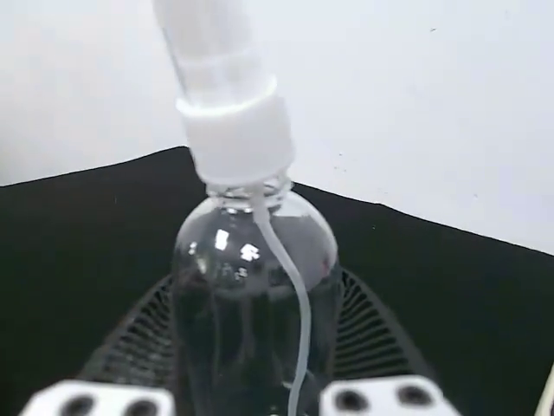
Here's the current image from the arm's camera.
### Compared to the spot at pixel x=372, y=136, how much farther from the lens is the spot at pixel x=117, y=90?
around 20.0 cm

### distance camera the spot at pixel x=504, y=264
around 26.5 cm

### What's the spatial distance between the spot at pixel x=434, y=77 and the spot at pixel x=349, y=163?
around 11.1 cm

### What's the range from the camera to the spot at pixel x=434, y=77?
around 31.9 cm

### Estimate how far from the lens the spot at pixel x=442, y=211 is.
around 35.3 cm

